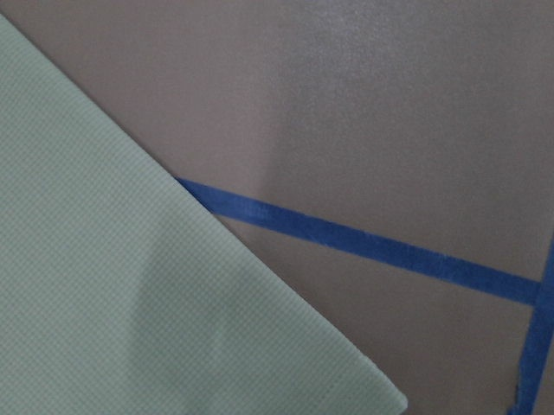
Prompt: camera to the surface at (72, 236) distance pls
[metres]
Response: 0.164 m, roughly.

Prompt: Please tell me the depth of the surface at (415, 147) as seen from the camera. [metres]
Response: Looks like 0.164 m.

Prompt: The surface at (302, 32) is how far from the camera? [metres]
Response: 0.168 m, roughly.

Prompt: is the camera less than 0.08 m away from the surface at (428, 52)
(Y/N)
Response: N

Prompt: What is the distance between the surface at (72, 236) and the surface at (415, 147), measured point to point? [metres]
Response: About 0.145 m, straight-line.

